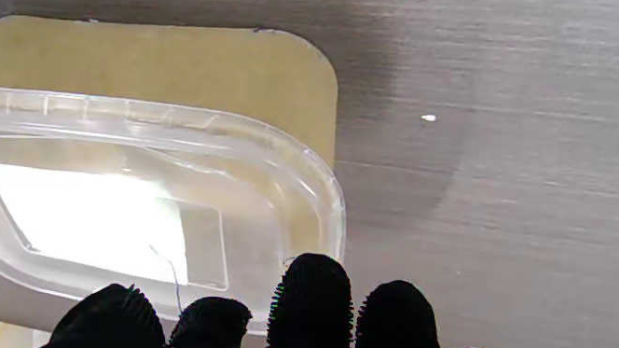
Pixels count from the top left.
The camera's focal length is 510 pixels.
Of the spot at pixel 598,237 and the spot at pixel 562,73, the shallower in depth is the spot at pixel 562,73.
Of the spot at pixel 292,150 and the spot at pixel 64,310, nearest the camera position is the spot at pixel 292,150.
Checking the spot at pixel 373,265 against the spot at pixel 252,20, the farther from the camera turns out to be the spot at pixel 373,265.
The spot at pixel 64,310 and the spot at pixel 598,237 are 37.4 cm apart.
